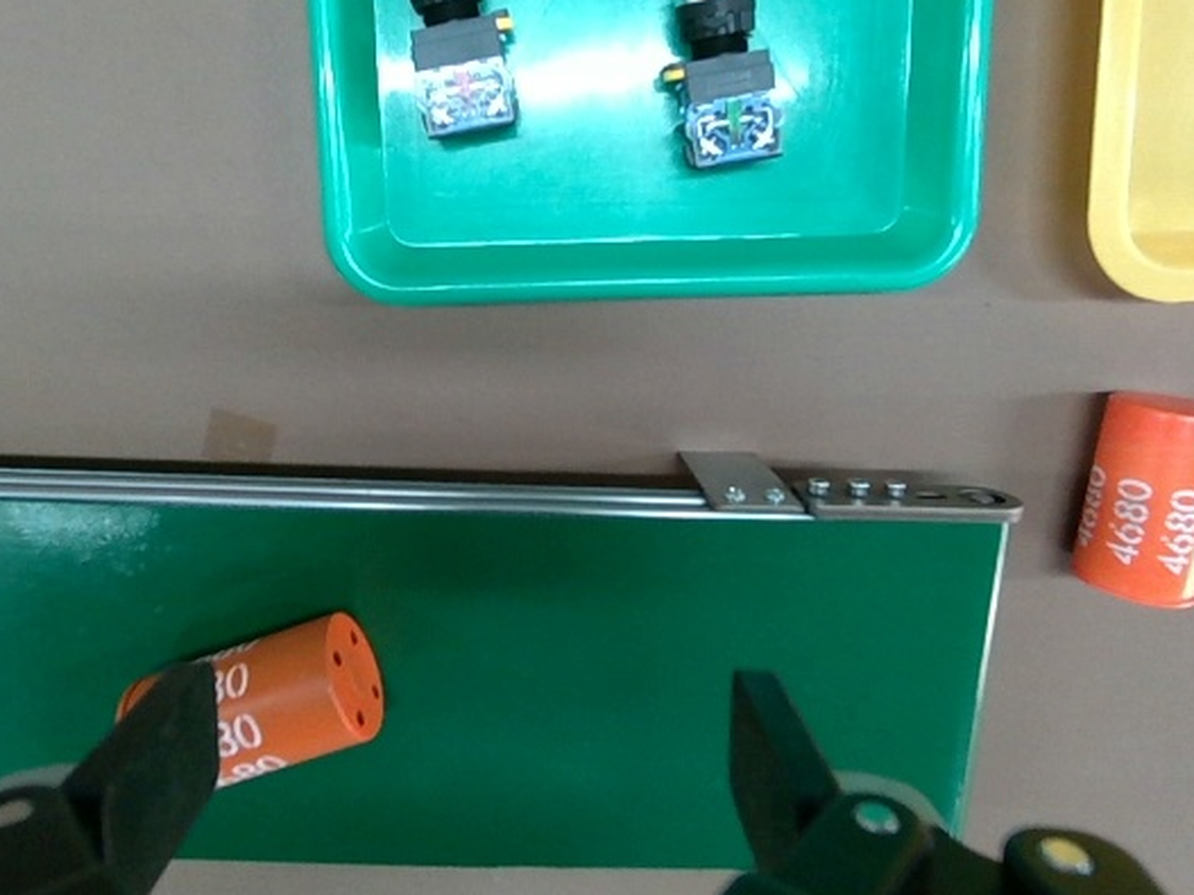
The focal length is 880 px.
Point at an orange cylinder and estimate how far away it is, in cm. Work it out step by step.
Pixel: (1165, 449)
Edge pixels: (1128, 600), (1179, 398)
Span in the image = sqrt((1179 - 1128)^2 + (600 - 398)^2) = 208 px
Physical span: about 8.5 cm
Depth = focal length * physical span / span in the image = 880 * 8.5 / 208 = 36.0 cm
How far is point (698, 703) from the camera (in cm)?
33.1
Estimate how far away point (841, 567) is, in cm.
32.1
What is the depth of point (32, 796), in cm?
11.1
